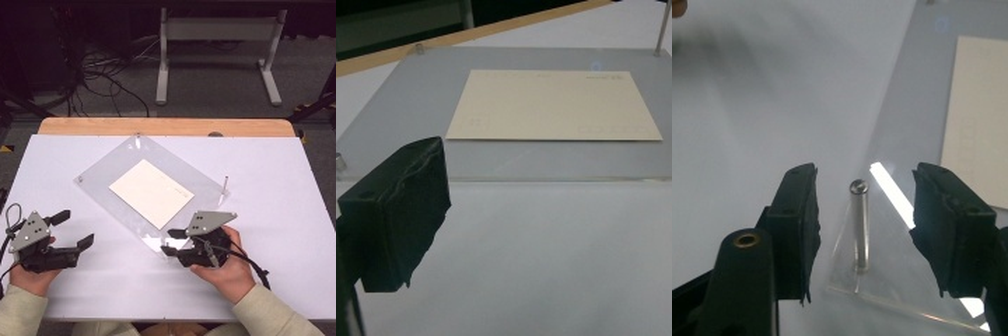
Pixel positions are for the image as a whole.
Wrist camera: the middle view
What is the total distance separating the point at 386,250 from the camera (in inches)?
2.86

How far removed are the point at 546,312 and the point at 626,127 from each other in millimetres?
177

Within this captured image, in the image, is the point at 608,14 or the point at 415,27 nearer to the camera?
the point at 608,14

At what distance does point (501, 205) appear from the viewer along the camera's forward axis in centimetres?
20.1

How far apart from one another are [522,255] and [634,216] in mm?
76

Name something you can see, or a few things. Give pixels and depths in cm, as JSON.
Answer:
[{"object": "plate", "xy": [410, 98], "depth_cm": 31.8}]

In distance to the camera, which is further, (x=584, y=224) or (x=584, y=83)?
(x=584, y=83)

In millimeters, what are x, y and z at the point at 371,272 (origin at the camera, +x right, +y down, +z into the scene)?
(-31, 24, 76)

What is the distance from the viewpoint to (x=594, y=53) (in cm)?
39.1

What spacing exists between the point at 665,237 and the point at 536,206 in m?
0.082

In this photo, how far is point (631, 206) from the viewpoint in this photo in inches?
7.54

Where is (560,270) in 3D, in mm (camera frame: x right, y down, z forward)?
(31, 56, 162)

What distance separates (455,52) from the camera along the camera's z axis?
40.9 cm

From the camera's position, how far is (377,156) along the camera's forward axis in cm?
24.9

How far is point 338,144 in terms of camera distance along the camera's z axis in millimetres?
265

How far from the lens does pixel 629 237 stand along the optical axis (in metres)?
0.174

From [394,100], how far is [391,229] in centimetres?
27.2

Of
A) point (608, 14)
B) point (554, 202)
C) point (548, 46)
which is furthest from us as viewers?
point (608, 14)
